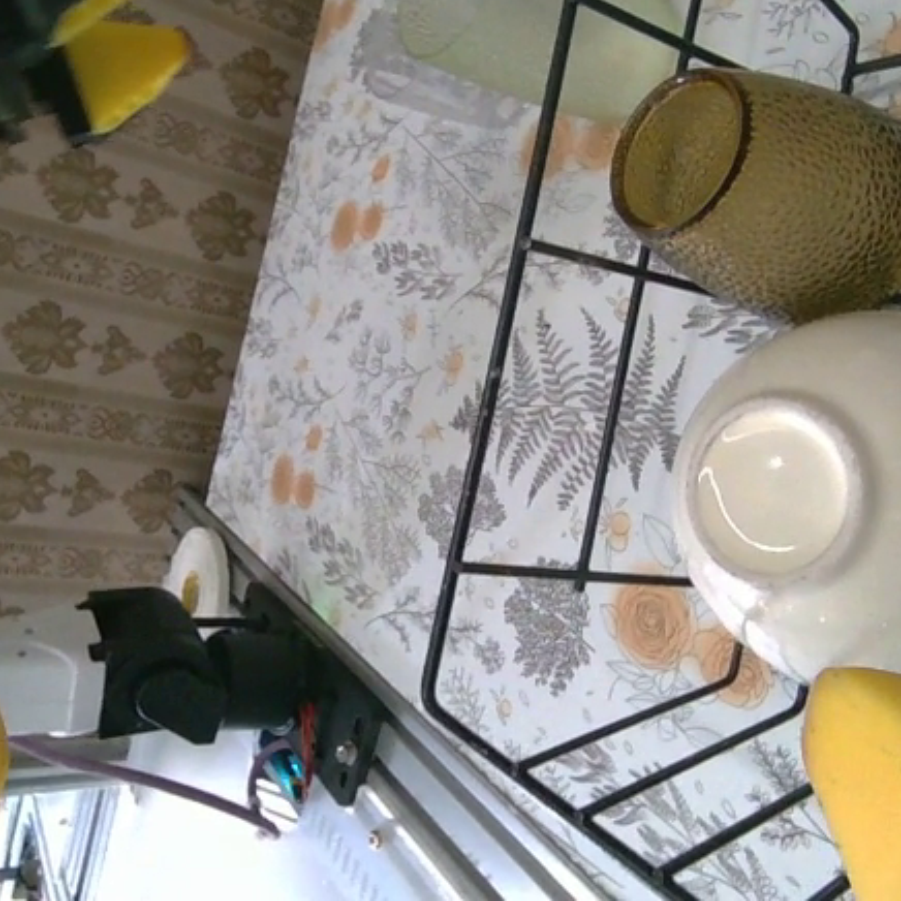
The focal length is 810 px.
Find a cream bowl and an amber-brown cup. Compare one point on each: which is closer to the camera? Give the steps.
Cream bowl: at (864, 465), depth ~ 19.1 cm
Amber-brown cup: at (775, 189), depth ~ 21.6 cm
Comparison: 19.1 < 21.6
Answer: cream bowl
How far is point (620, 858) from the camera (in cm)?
19.4
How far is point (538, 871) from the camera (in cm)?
36.4
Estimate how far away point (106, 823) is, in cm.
86.0
